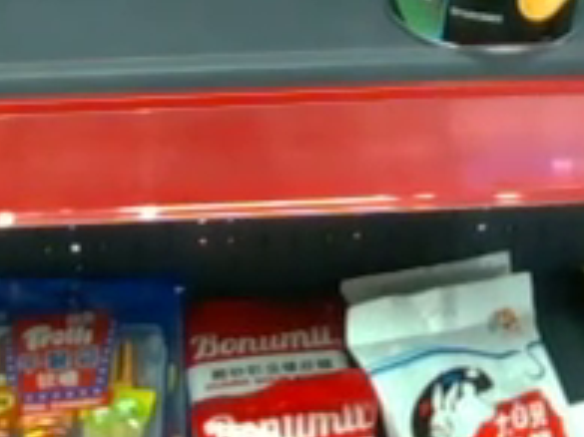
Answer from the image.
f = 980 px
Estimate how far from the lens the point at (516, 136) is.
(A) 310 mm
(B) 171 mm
A
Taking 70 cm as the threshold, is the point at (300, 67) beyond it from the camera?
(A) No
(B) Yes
A
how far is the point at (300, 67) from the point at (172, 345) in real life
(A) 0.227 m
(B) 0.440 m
B
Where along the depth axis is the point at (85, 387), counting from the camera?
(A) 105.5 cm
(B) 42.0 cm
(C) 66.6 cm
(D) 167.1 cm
C
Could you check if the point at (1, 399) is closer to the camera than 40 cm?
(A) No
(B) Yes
A
